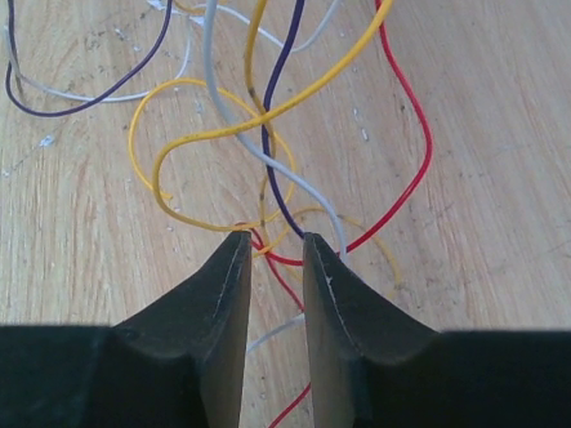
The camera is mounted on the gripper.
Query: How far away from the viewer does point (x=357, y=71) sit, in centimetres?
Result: It's 34.2cm away.
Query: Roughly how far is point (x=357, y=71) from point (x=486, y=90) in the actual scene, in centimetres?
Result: Roughly 11.1cm in a straight line.
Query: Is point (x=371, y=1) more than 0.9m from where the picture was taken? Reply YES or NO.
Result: NO
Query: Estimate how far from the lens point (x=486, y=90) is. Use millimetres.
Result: Close to 380mm.
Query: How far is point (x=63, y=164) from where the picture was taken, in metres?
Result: About 0.252m.
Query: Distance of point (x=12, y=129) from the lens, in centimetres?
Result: Approximately 24.9cm.
